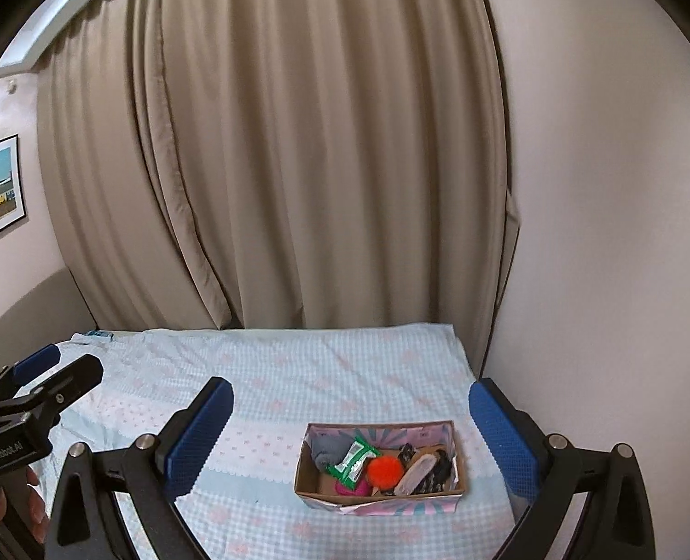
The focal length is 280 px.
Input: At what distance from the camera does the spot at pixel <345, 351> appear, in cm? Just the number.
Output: 78.7
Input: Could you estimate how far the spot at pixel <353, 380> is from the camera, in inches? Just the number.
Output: 28.0
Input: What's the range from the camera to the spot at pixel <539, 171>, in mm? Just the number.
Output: 507
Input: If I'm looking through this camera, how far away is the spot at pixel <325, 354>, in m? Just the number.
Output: 0.785
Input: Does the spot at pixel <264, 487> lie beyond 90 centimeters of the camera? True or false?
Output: false
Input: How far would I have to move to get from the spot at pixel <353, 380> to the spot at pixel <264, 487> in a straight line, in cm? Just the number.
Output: 36.0
